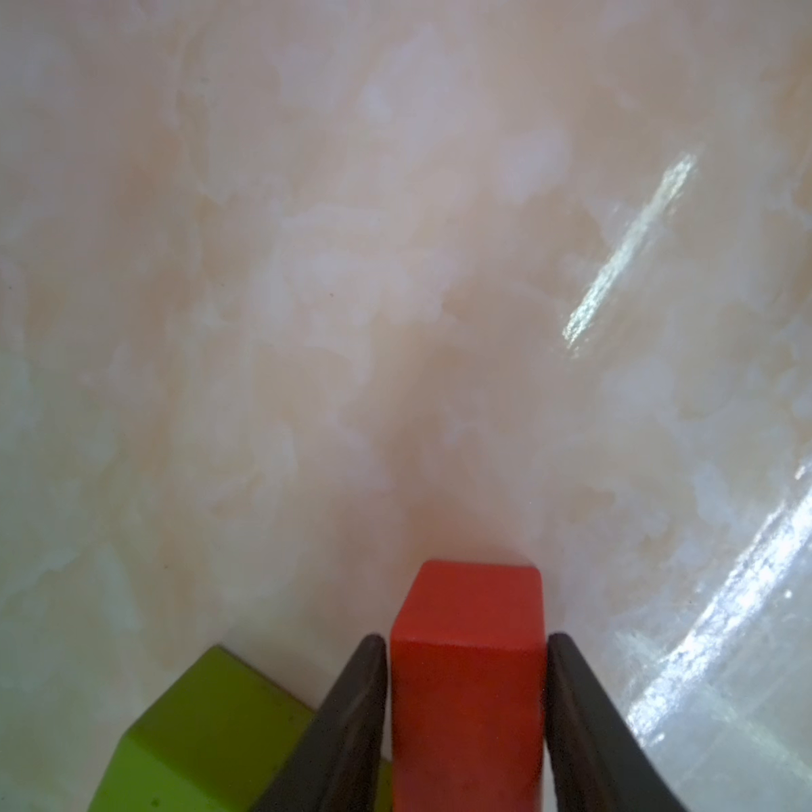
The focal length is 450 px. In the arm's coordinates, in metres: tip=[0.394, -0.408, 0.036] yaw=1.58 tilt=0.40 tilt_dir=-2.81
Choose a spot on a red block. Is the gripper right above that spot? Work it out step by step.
Red block: pixel (469, 674)
Where the gripper would land: (469, 655)
Error right in the picture ≈ 0.002 m
Error up in the picture ≈ 0.005 m, after correcting for the viewing angle (in raw pixels, the point is below the landing spot)
Picture right, in the arm's axes = (cos(yaw), sin(yaw)) = (cos(1.58), sin(1.58)) = (-0.009, 1.000)
Picture up, in the arm's axes = (-sin(yaw), cos(yaw)) = (-1.000, -0.009)
Move = error right * picture right + error up * picture up = 0.002 * (-0.009, 1.000) + 0.005 * (-1.000, -0.009) = (-0.005, 0.002) m
Target = tip + move = (0.394, -0.408) + (-0.005, 0.002) = (0.389, -0.406) m
Length of the move = sqrt((-0.005)^2 + 0.002^2) = 0.005 m
Lined up (within 0.02 m)? 0.005 < 0.02, so yes
